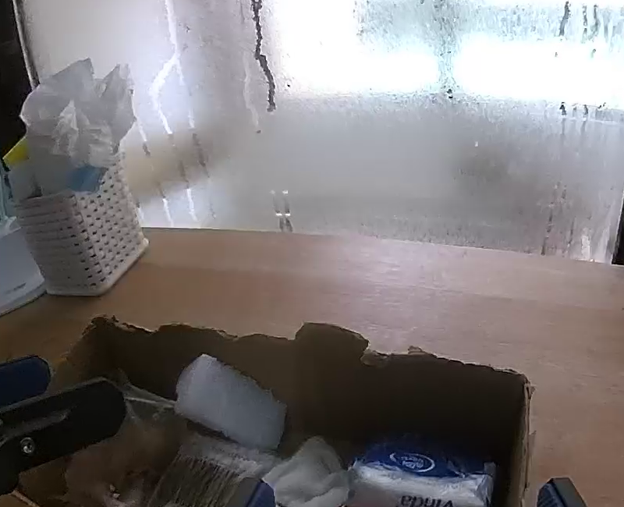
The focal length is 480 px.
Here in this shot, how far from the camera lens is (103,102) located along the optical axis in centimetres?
40.2

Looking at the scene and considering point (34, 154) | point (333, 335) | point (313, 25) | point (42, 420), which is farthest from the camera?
point (313, 25)

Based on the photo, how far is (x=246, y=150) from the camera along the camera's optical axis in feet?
1.700

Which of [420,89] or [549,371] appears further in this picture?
[420,89]

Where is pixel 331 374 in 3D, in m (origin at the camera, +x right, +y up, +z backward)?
(0.009, -0.056, -0.222)

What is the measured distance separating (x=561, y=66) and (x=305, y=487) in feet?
1.237

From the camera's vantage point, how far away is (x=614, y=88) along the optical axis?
34.2 cm

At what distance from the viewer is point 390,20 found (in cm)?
39.0

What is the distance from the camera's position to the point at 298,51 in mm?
435

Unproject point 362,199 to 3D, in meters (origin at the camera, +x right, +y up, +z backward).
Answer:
(0.051, 0.057, -0.498)

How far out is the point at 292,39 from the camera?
1.414 ft

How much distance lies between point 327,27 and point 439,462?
38.1 centimetres

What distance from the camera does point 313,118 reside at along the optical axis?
1.538 feet

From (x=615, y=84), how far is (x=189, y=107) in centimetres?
42.3

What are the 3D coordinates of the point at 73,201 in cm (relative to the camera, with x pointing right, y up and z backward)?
(-21.4, 5.5, -39.5)

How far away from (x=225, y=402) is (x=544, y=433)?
17.3cm

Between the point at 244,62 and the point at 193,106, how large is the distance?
8.3 cm

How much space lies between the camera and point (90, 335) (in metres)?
0.274

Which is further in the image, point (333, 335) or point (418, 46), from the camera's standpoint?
point (418, 46)

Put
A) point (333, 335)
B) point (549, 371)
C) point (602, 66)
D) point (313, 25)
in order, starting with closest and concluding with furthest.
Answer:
point (333, 335) < point (549, 371) < point (602, 66) < point (313, 25)

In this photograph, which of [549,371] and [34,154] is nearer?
[549,371]

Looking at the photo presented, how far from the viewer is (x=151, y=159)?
568mm

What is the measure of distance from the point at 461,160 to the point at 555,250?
0.133 metres
